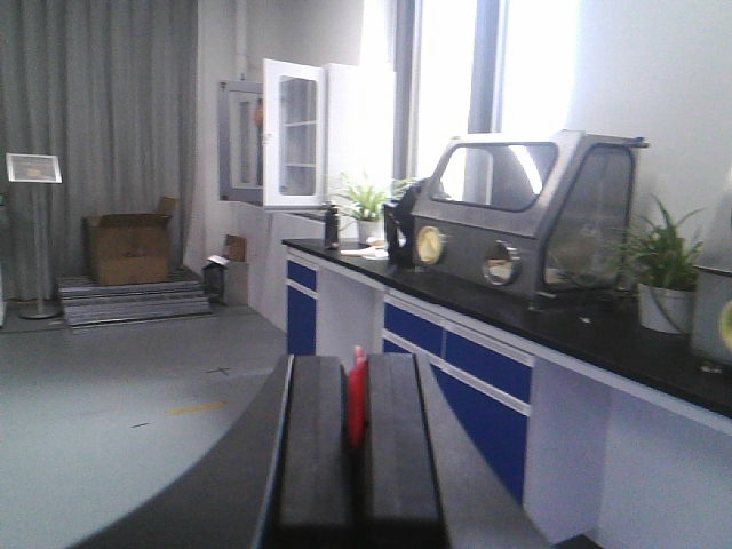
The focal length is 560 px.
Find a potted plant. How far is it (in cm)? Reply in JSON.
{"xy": [659, 260], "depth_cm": 151.4}
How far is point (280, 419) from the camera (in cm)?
9.4
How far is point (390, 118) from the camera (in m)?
3.288
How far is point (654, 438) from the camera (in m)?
1.574
